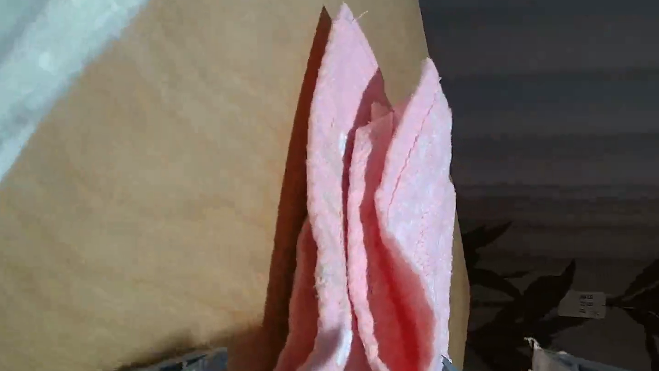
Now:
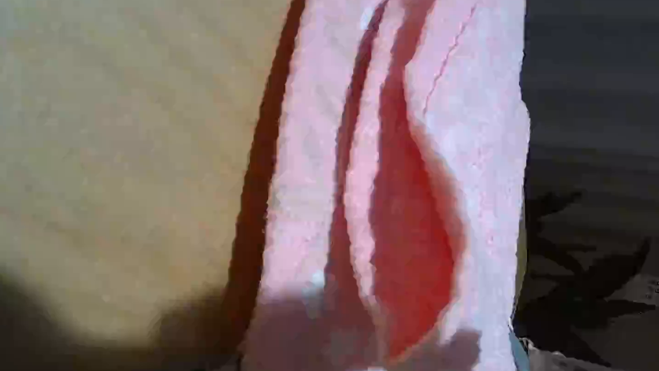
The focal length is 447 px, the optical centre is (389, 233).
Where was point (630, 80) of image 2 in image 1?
[539, 122]
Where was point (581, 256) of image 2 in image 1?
[517, 281]
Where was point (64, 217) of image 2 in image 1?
[228, 313]
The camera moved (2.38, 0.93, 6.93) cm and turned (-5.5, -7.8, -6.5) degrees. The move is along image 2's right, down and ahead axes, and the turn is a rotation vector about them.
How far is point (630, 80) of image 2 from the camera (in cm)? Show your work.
Match in image 1: (539, 122)
Lens distortion: too large to triangulate
Depth: about 91.3 cm
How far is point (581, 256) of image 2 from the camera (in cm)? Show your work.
Match in image 1: (517, 281)
Lens distortion: small
Corrected for the turn = (517, 281) rotated by (5.5, 7.8, 6.5) degrees = (580, 258)
Parallax in y = 258 - 256 = 2 px, too small to triangulate
Depth: about 117.3 cm
